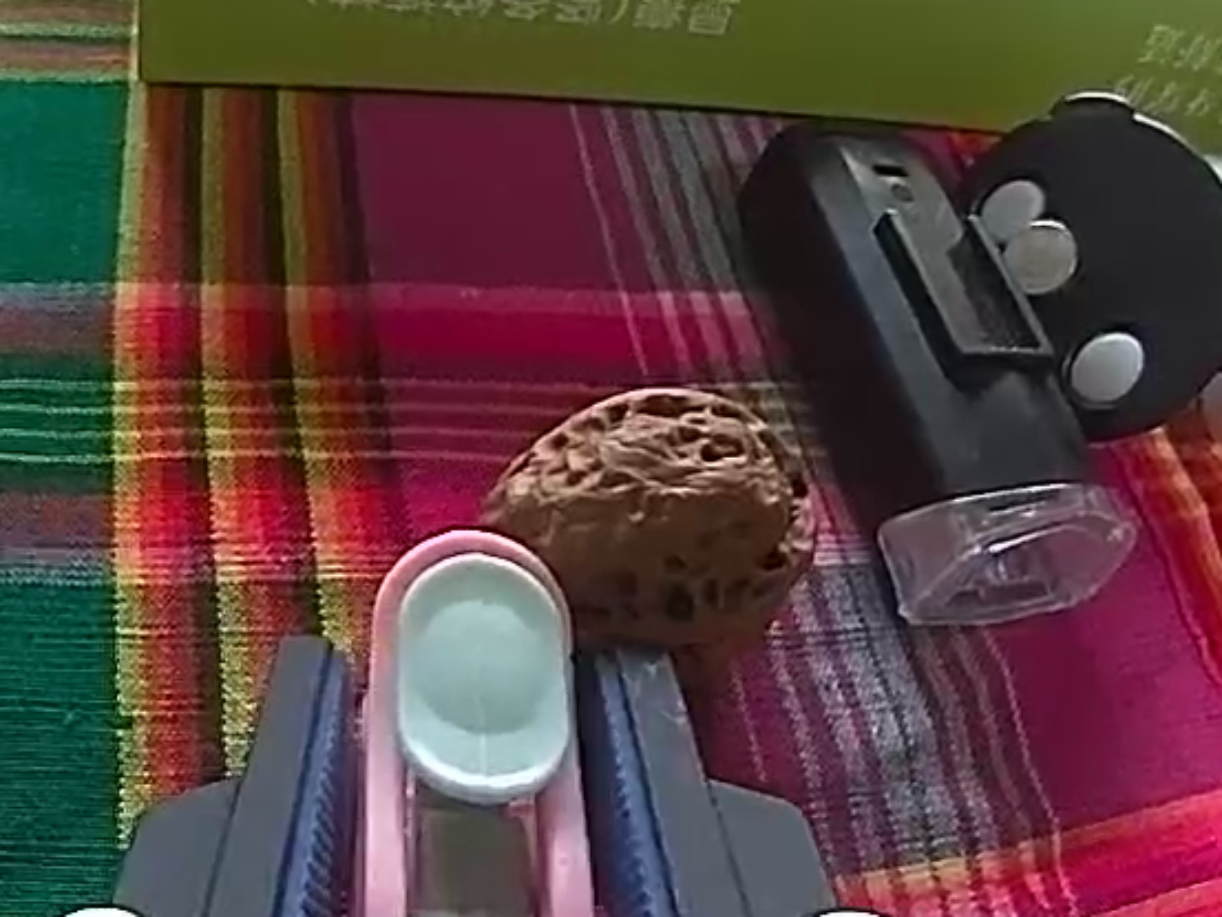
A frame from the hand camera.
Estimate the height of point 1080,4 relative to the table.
30 mm.

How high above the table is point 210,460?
0 mm.

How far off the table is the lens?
122 mm.

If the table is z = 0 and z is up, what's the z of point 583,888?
26 mm.

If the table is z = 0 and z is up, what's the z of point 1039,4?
28 mm.

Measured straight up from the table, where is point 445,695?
23 mm.

